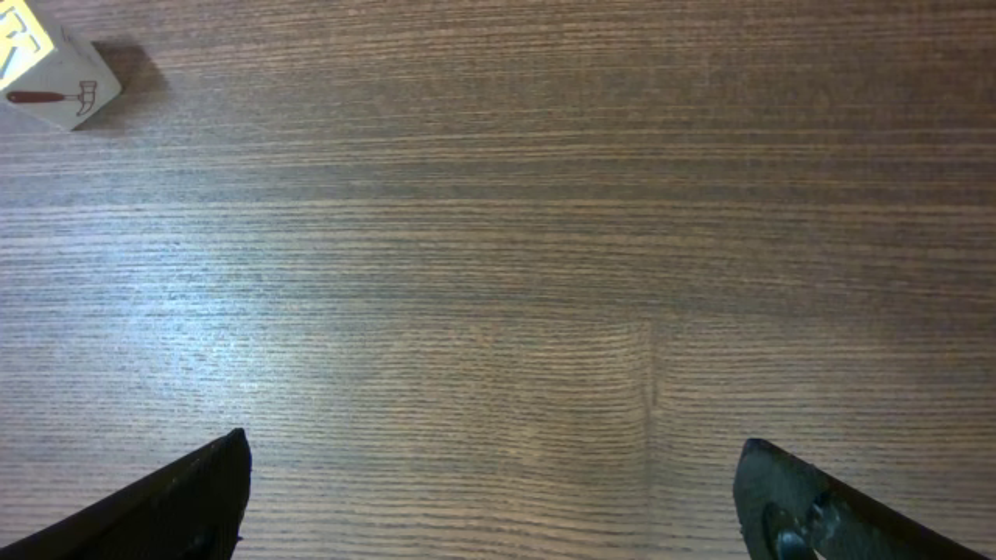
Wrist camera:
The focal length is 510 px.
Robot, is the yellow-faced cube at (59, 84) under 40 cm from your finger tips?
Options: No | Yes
Yes
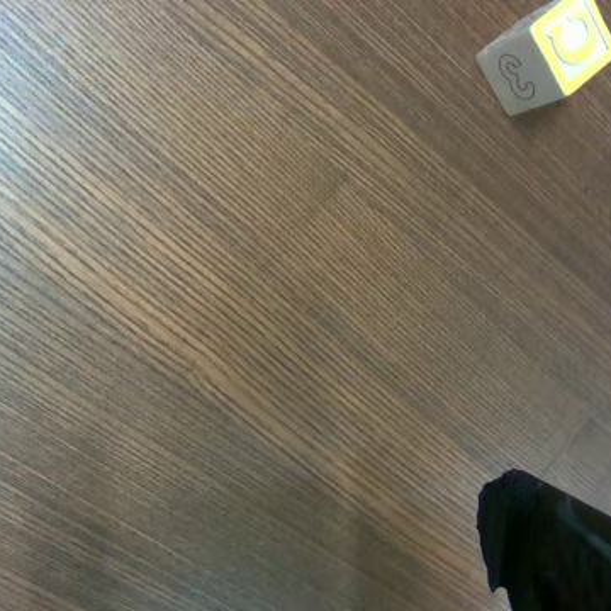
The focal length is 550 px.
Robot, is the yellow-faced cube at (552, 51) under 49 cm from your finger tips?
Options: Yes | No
Yes
